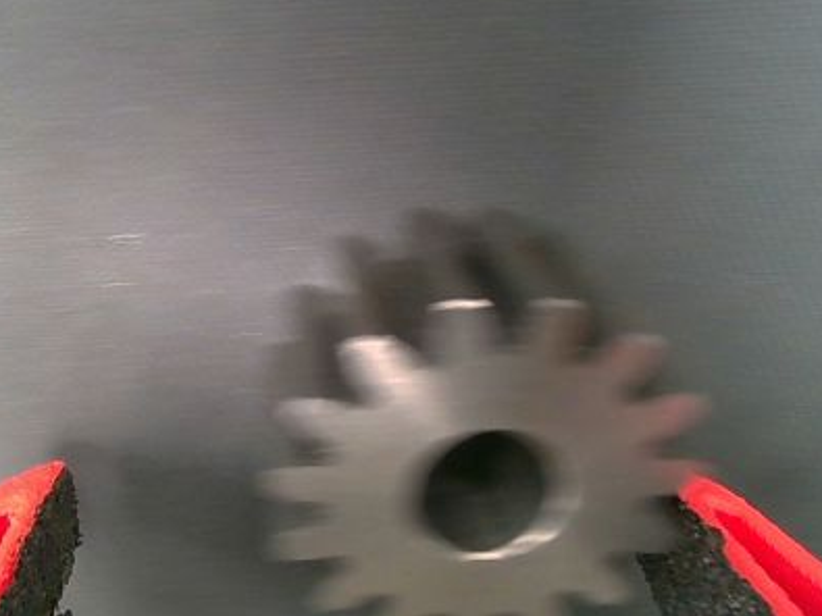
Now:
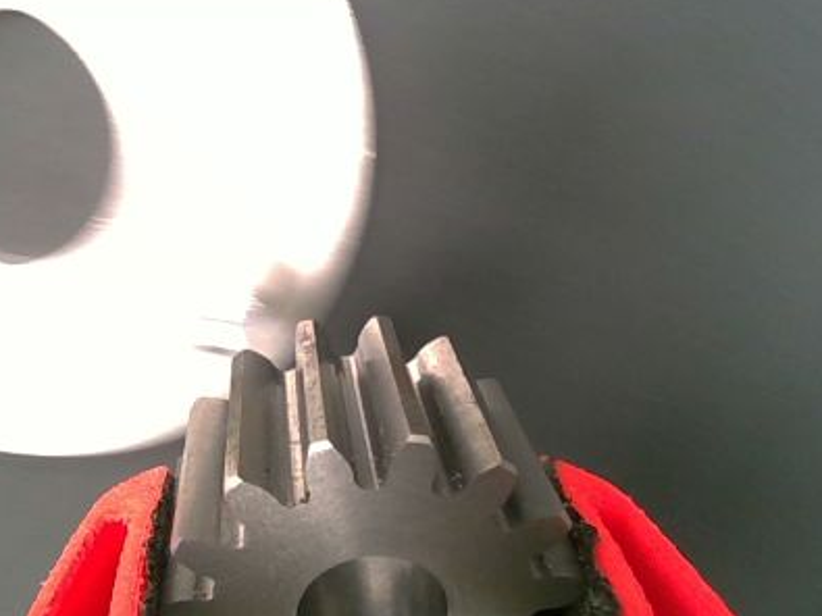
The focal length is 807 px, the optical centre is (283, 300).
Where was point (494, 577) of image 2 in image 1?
on the gripper
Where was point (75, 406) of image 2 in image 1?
out of view
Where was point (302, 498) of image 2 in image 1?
moved
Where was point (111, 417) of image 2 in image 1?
out of view
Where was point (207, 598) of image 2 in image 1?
moved
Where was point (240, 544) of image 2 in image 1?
moved
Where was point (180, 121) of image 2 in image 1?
out of view
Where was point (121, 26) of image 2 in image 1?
out of view
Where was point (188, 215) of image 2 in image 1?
out of view
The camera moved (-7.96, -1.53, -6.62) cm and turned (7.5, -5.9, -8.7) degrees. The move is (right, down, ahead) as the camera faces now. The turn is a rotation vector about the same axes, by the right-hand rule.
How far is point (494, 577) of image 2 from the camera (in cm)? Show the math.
Same point in image 1: it moves with the camera, so can't triangulate
Depth by eye ≈ 7.8 cm
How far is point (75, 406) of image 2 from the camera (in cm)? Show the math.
Same point in image 1: out of view, so can't triangulate
Depth by eye ≈ 16.8 cm
